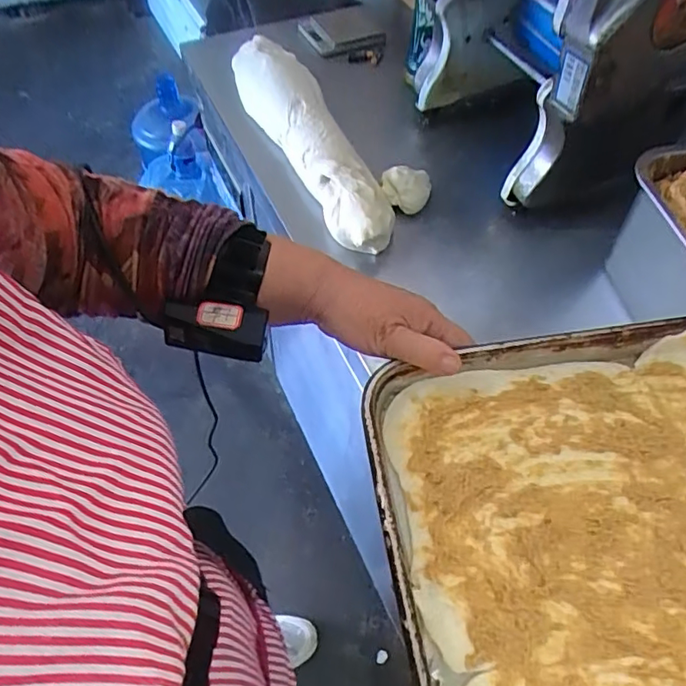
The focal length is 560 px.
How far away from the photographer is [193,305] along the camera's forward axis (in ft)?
1.256

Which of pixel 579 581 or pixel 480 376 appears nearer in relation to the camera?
pixel 579 581

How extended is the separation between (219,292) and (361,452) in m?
0.555

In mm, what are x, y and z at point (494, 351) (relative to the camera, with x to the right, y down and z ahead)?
(104, 6, 389)

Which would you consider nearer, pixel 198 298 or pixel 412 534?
pixel 412 534

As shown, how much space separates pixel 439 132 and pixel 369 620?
3.220 ft

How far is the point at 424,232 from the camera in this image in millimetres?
763

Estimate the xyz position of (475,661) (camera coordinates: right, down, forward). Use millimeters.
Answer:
(71, 169, 300)

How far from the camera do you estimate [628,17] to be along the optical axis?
1.744 ft

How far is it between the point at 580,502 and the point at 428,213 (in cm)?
50.2

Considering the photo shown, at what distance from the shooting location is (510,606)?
316mm

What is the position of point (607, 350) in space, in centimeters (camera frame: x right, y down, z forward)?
(19.1, 0.5, 40.8)

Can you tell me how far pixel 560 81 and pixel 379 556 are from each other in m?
0.864

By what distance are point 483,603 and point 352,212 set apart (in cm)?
48.6

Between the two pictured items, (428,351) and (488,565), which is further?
(428,351)

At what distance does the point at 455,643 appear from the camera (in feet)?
1.005

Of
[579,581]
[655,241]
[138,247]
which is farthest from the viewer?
[655,241]

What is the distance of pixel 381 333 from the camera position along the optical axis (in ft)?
1.234

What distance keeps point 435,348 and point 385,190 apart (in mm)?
412

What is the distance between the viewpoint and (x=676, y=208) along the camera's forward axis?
1.870 feet

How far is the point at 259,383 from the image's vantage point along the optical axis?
141.3 cm

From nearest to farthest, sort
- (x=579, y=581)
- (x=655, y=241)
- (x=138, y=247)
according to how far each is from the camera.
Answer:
(x=579, y=581) → (x=138, y=247) → (x=655, y=241)

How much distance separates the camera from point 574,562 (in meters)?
0.330
